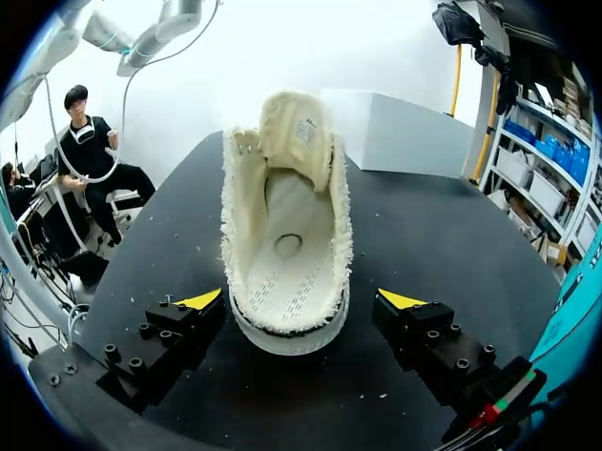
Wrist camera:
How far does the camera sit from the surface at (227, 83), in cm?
~109.1 centimeters

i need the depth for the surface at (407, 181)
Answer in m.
~0.319 meters

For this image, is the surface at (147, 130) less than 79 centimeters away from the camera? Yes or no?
No

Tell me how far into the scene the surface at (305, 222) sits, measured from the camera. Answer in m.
~0.195 meters

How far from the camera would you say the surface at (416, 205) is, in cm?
~25.7 centimeters

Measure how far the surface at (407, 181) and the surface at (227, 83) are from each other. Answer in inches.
~55.0 inches

